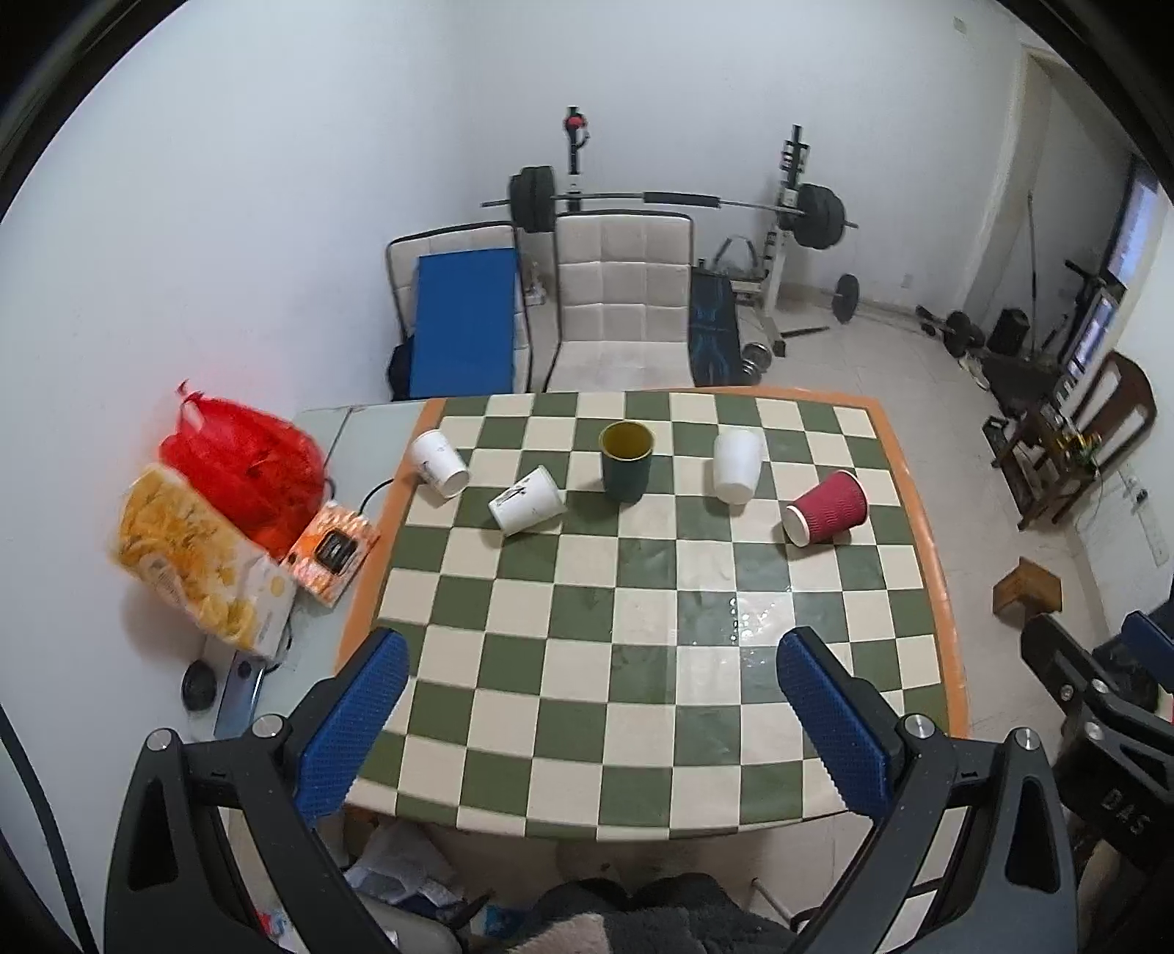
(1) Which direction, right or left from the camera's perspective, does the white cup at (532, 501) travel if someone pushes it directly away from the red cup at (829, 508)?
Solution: Left
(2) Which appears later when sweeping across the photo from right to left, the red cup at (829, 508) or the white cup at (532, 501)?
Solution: The white cup
